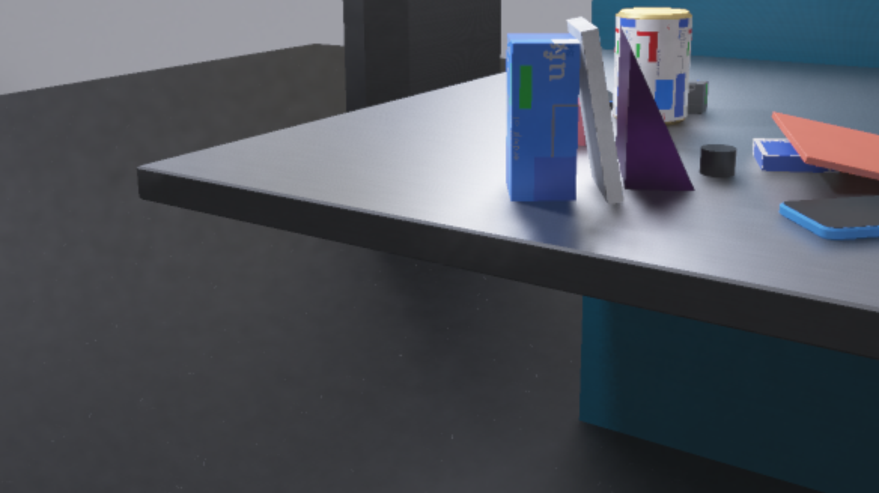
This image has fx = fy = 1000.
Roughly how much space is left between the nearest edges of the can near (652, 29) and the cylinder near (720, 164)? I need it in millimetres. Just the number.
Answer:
173
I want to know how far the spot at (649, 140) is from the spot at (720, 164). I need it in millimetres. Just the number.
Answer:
79
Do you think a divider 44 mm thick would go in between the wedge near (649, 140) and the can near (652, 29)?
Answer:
yes
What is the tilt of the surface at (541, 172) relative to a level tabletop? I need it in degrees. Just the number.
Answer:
90
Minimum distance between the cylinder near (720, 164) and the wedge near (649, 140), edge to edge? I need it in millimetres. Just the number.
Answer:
10
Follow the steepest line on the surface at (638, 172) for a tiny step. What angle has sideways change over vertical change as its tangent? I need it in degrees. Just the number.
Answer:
0
